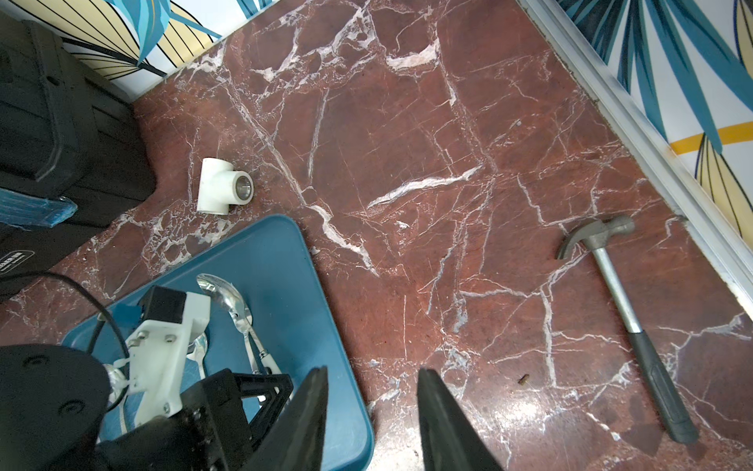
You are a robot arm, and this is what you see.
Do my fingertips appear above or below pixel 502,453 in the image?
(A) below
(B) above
(B)
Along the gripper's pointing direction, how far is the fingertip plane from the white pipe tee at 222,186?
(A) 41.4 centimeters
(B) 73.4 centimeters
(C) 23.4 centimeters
(C)
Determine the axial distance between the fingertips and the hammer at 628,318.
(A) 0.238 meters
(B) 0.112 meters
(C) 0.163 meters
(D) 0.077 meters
(B)
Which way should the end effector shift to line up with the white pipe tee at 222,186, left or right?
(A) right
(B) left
(B)
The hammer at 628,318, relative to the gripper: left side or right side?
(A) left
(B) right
(B)
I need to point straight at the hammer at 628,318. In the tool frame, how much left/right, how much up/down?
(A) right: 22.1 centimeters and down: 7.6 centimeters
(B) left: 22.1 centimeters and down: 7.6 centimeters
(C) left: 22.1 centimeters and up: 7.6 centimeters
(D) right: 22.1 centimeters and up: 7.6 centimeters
(A)
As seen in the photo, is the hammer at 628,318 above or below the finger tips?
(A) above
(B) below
(A)
